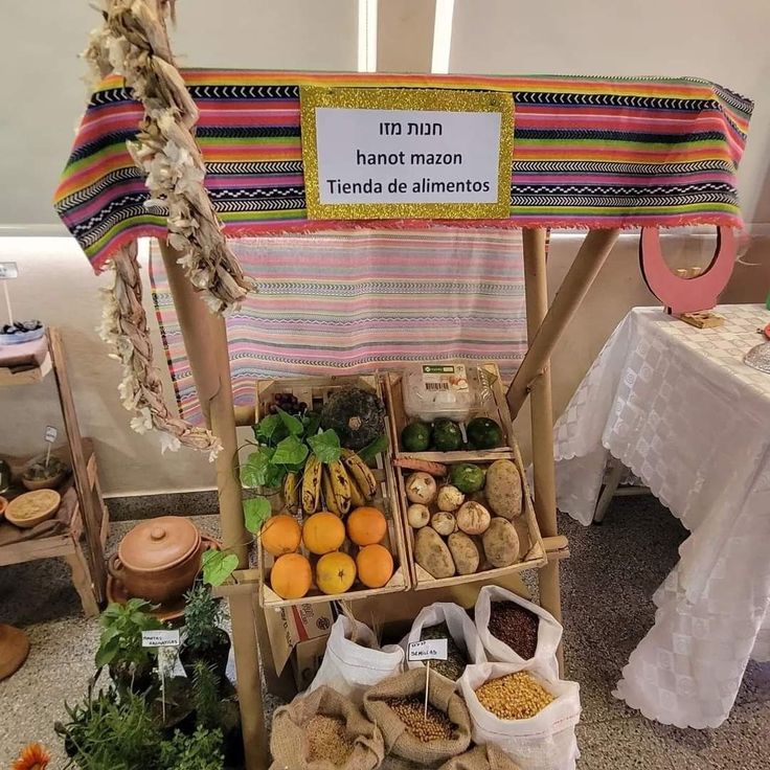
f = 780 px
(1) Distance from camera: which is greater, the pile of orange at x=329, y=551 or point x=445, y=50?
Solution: point x=445, y=50
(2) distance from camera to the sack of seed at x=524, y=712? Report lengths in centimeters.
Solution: 150 centimetres
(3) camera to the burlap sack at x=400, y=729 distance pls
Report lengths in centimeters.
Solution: 146 centimetres
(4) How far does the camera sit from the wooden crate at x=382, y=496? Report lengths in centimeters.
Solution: 160 centimetres
